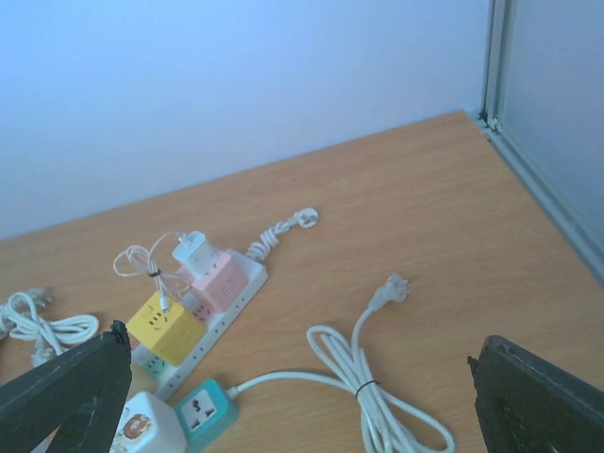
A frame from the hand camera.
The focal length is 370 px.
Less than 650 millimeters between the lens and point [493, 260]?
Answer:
Yep
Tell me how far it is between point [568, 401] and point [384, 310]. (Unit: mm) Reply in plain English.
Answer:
Between point [568, 401] and point [384, 310], the distance is 415 millimeters.
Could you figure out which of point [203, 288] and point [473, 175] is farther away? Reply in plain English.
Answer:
Out of point [203, 288] and point [473, 175], the one further from the camera is point [473, 175].
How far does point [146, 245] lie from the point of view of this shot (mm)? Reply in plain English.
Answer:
Point [146, 245] is at a depth of 677 millimeters.
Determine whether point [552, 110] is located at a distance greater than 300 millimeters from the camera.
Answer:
Yep
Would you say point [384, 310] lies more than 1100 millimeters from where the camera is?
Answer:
Nope
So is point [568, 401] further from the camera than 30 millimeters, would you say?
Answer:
Yep
